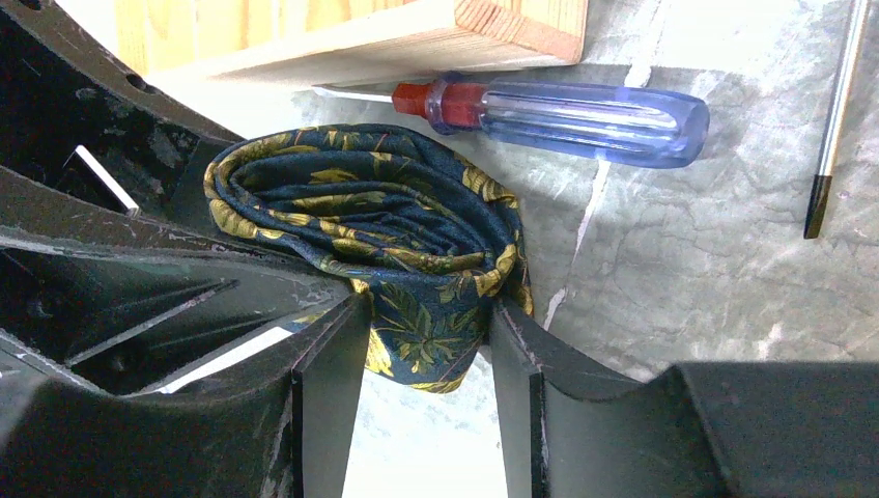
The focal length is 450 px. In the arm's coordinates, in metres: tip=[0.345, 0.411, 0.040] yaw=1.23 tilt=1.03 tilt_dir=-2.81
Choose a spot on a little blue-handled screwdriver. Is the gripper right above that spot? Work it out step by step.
Little blue-handled screwdriver: at (635, 127)
Going straight down, the gripper lands at: (430, 303)
Offset right in the image ≈ 0.062 m
Offset up in the image ≈ 0.052 m
Image right, in the arm's axes = (cos(yaw), sin(yaw)) = (cos(1.23), sin(1.23)) = (0.334, 0.942)
Image up, in the arm's axes = (-sin(yaw), cos(yaw)) = (-0.942, 0.334)
Move = offset right × image right + offset up × image up = 0.062 × (0.334, 0.942) + 0.052 × (-0.942, 0.334) = (-0.028, 0.076) m
Target = tip + move = (0.345, 0.411) + (-0.028, 0.076) = (0.317, 0.487) m
Length of the move = √((-0.028)² + 0.076²) = 0.081 m
Lined up (within 0.02 m)? 0.081 ≥ 0.02, so no
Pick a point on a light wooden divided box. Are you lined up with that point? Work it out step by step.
Light wooden divided box: at (298, 42)
Going straight down, the gripper lands at: (430, 303)
Offset right in the image ≈ -0.021 m
Offset up in the image ≈ 0.082 m
Image right, in the arm's axes = (cos(yaw), sin(yaw)) = (cos(1.23), sin(1.23)) = (0.334, 0.942)
Image up, in the arm's axes = (-sin(yaw), cos(yaw)) = (-0.942, 0.334)
Move = offset right × image right + offset up × image up = -0.021 × (0.334, 0.942) + 0.082 × (-0.942, 0.334) = (-0.084, 0.008) m
Target = tip + move = (0.345, 0.411) + (-0.084, 0.008) = (0.261, 0.419) m
Length of the move = √((-0.084)² + 0.008²) = 0.084 m
Lined up (within 0.02 m)? 0.084 ≥ 0.02, so no
